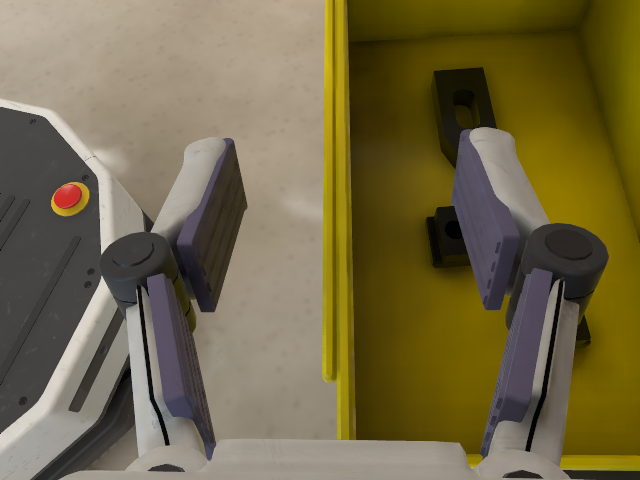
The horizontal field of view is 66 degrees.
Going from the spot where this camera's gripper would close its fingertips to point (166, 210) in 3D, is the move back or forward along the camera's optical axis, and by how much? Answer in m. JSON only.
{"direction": "back", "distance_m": 0.020}

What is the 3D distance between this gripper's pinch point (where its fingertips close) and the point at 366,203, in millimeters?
149

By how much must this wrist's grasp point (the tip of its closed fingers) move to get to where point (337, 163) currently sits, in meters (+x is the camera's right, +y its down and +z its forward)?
(-0.002, -0.012, 0.024)

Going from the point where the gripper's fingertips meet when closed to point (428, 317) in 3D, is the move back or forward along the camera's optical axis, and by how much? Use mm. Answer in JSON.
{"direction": "forward", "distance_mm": 116}

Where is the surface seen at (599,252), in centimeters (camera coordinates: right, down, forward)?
(5.4, 0.2, 9.4)

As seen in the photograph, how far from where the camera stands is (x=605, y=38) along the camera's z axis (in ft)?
0.95

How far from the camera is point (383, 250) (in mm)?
269

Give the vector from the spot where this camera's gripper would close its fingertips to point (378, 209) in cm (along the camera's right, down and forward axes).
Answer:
(2.6, -0.4, 14.5)

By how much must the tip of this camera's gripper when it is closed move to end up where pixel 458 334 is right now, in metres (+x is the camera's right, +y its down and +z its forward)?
(0.062, 0.061, 0.111)

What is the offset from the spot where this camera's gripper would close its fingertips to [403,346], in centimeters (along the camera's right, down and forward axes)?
(3.5, 6.7, 11.1)

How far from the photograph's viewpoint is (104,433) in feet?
2.05

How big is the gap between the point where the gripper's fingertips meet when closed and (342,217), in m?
0.02

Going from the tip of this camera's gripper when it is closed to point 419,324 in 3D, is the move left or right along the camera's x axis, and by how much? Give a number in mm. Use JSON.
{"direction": "right", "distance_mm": 43}

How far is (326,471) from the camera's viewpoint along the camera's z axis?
0.06 metres

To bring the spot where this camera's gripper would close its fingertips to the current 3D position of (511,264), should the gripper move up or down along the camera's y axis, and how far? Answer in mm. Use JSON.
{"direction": "down", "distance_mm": 19}

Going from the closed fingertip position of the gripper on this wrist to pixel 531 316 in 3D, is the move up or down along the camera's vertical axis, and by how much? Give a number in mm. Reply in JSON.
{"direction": "down", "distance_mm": 27}

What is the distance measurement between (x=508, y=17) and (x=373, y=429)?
0.27 metres

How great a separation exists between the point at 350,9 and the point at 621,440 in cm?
28.1

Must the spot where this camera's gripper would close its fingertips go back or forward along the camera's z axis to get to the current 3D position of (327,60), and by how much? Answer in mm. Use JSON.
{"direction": "forward", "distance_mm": 43}

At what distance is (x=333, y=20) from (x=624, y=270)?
19.4 centimetres
